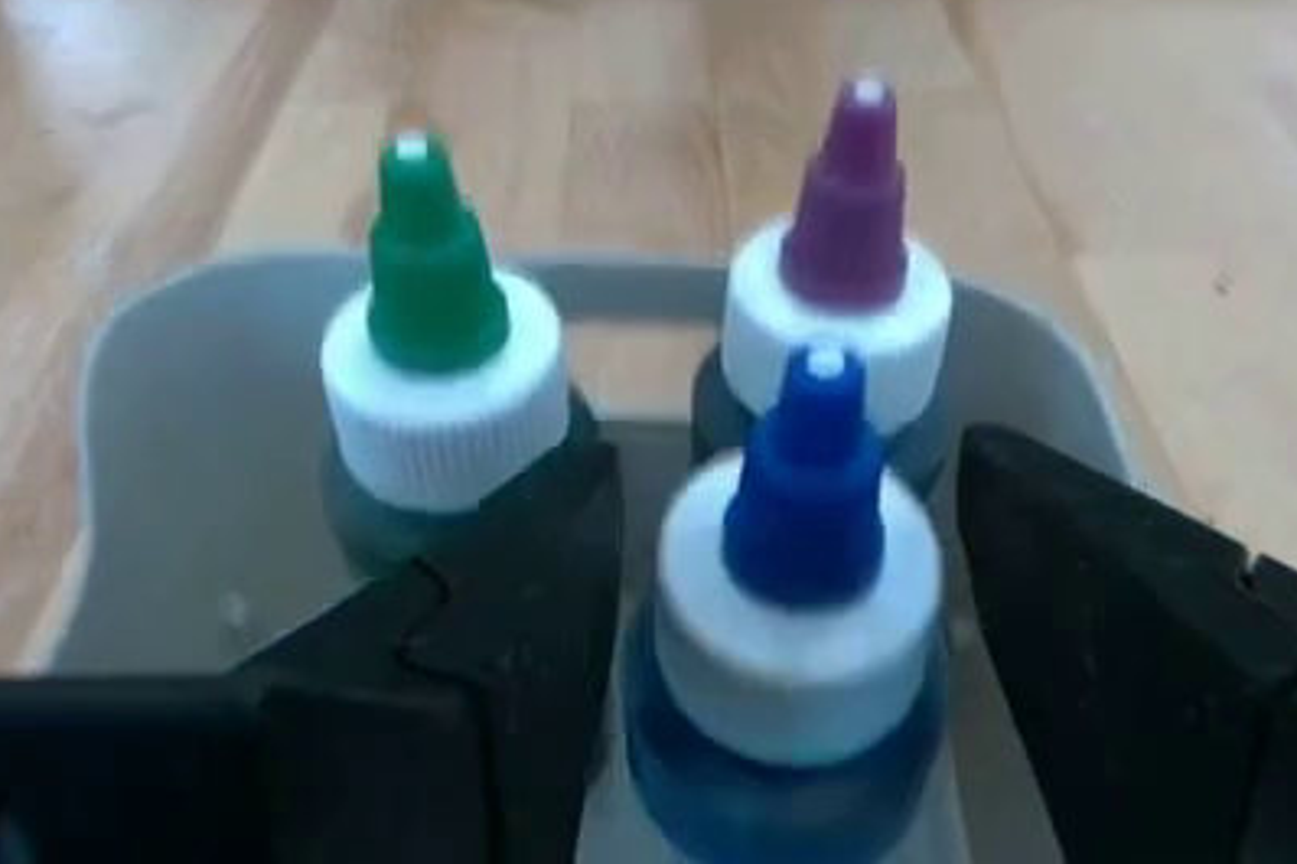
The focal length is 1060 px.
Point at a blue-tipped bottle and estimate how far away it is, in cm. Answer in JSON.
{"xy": [786, 689], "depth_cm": 8.8}
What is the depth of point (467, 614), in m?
0.066
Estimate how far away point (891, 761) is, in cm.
9.6
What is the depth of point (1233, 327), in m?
0.271
